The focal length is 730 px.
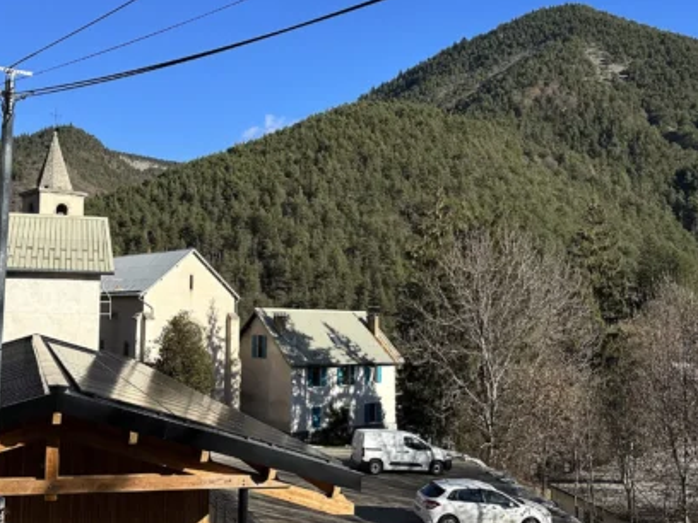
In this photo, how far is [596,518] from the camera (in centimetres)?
3056

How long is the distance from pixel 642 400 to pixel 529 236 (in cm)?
1397

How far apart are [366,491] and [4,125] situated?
61.5 ft

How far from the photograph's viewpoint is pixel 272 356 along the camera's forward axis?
39.9 meters

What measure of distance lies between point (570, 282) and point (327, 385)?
13.5m

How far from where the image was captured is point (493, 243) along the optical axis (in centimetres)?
3719

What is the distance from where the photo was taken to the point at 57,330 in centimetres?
2815

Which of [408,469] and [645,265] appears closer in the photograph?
[408,469]

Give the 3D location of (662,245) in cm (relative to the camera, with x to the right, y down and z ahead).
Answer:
(3007, -160, 7397)

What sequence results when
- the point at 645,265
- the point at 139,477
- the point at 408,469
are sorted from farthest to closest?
the point at 645,265
the point at 408,469
the point at 139,477

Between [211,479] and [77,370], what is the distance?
3357 millimetres

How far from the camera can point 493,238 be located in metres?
38.6

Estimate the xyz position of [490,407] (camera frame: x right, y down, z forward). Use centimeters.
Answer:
(593, 620, 3203)

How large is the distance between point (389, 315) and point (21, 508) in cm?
5330

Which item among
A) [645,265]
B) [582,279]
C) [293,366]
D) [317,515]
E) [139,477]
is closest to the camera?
[139,477]

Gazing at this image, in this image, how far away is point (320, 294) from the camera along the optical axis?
7610cm

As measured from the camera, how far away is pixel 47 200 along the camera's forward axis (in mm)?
41452

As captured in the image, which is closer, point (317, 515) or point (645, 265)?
point (317, 515)

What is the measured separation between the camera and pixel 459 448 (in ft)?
124

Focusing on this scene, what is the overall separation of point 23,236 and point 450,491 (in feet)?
65.2

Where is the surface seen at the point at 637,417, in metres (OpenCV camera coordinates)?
(11.28, 6.16, 30.30)

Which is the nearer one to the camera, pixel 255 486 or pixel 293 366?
pixel 255 486

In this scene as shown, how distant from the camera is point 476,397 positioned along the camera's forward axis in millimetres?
33373
